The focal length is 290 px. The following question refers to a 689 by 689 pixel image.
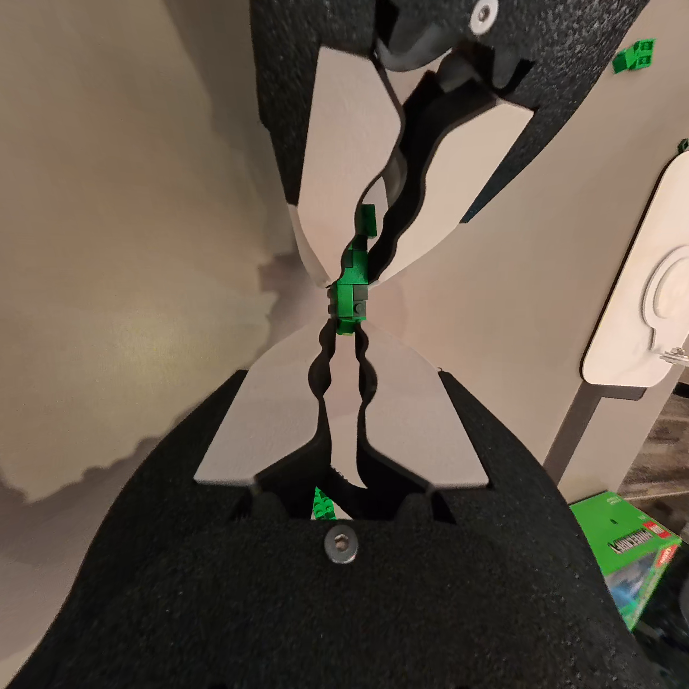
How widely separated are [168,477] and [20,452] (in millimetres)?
180

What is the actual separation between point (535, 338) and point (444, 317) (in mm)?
109

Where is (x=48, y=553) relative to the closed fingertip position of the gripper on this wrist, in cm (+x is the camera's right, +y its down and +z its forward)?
(-19.1, 14.4, 4.3)

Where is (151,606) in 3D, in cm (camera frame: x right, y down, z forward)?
(-2.8, 3.8, 4.2)

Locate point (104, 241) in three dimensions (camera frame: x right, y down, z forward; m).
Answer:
(-0.123, -0.053, 0.148)

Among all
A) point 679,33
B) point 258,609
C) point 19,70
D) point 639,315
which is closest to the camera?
point 258,609

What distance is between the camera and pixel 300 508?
23.1 cm

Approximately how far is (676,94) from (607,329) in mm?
199

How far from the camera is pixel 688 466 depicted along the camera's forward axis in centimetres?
218.7

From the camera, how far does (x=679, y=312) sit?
0.313 m

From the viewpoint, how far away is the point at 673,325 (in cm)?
32.6

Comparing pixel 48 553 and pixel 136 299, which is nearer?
pixel 136 299

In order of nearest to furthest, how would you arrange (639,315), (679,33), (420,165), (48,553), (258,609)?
1. (258,609)
2. (420,165)
3. (48,553)
4. (679,33)
5. (639,315)

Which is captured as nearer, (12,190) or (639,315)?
(12,190)

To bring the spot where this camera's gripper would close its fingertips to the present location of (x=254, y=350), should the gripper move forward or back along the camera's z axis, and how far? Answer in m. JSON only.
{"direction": "forward", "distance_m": 0.047}

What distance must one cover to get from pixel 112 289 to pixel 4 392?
78 mm

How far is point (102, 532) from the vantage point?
0.054 metres

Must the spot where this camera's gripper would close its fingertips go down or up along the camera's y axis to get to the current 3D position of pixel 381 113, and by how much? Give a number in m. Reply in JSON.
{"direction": "up", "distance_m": 0.053}

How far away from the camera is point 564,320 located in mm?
277

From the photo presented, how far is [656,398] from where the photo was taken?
37.8 cm

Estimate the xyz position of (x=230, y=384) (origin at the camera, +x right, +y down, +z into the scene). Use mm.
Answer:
(-35, 12, 89)

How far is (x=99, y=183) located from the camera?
14.1cm

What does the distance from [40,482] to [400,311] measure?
25.2 centimetres

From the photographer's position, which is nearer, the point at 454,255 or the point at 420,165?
the point at 420,165

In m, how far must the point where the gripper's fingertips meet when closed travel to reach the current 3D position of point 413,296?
0.093

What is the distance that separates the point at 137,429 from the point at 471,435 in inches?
7.77

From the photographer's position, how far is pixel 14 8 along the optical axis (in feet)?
0.383
